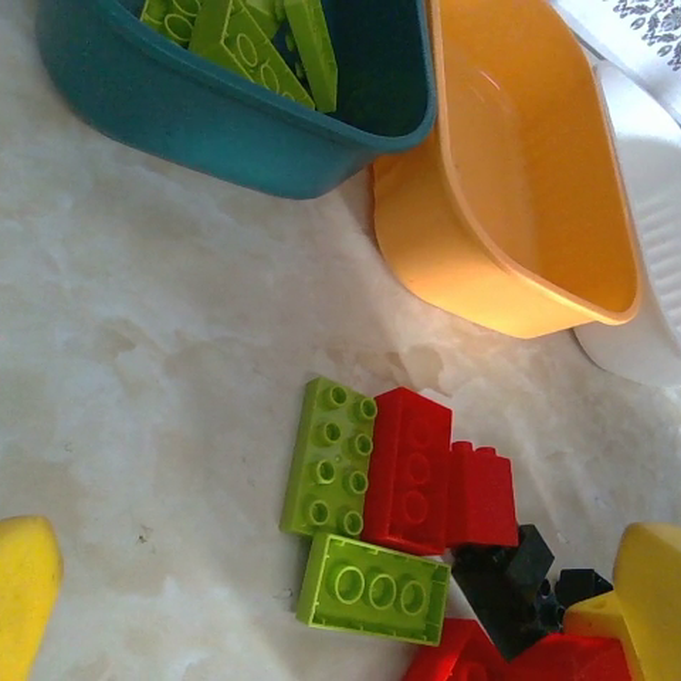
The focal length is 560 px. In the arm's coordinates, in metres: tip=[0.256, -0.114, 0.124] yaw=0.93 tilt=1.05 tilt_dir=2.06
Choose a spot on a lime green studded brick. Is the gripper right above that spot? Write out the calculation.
Lime green studded brick: pixel (331, 457)
Spot straight below the gripper: (122, 574)
Gap right in the picture ≈ 0.072 m
Gap up in the picture ≈ 0.046 m
Picture right, in the arm's axes = (cos(yaw), sin(yaw)) = (cos(0.93), sin(0.93)) = (0.598, 0.802)
Picture up, in the arm's axes = (-sin(yaw), cos(yaw)) = (-0.802, 0.598)
Move = gap right × picture right + gap up × picture up = 0.072 × (0.598, 0.802) + 0.046 × (-0.802, 0.598) = (0.006, 0.085) m
Target = tip + move = (0.256, -0.114) + (0.006, 0.085) = (0.262, -0.029) m
Distance to move = √(0.006² + 0.085²) = 0.085 m
Lined up (within 0.02 m)? 0.085 ≥ 0.02, so no
